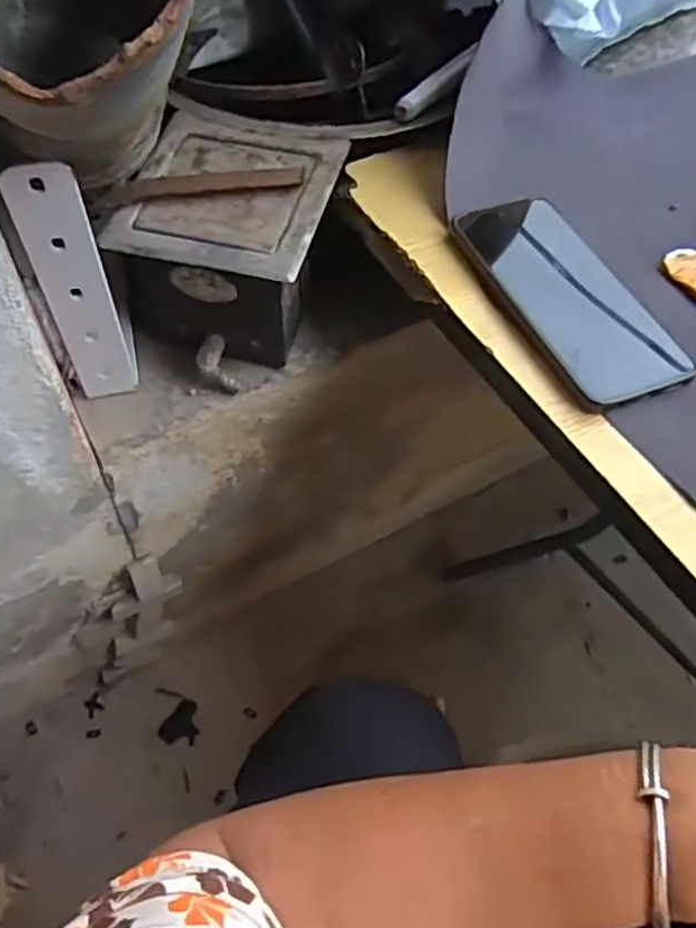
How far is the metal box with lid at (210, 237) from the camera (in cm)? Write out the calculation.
Edge pixels: (242, 129), (180, 342)
True size: about 16.3 cm
Size in the image = sqrt((242 - 180)^2 + (342 - 129)^2) = 222 px
Focal length: about 710 px
Distance = focal length * true size / size in the image = 710 * 16.3 / 222 = 52.1 cm
